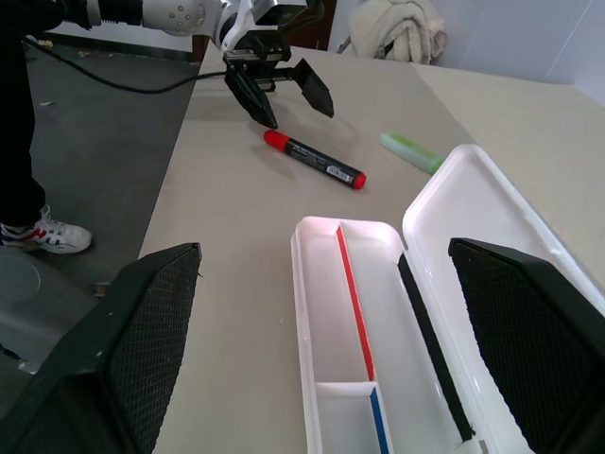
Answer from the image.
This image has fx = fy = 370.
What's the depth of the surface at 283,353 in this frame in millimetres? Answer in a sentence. The z-distance from the camera to the surface at 283,353 is 232 millimetres.
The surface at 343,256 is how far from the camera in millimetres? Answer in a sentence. Judging by eye, the surface at 343,256 is 287 millimetres from the camera.
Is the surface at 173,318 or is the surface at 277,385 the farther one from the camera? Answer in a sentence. Comparing how far the surface at 173,318 and the surface at 277,385 are from the camera, the farther is the surface at 277,385.
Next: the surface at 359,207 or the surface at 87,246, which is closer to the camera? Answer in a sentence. In this photo, of the surface at 359,207 and the surface at 87,246, the one closer to the camera is the surface at 359,207.
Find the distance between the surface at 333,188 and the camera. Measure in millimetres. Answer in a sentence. The distance between the lens and the surface at 333,188 is 376 millimetres.
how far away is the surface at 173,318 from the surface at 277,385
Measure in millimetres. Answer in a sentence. The actual distance between the surface at 277,385 and the surface at 173,318 is close to 156 millimetres.
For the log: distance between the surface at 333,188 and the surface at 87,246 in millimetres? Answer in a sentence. A straight line from the surface at 333,188 to the surface at 87,246 would be 1229 millimetres long.
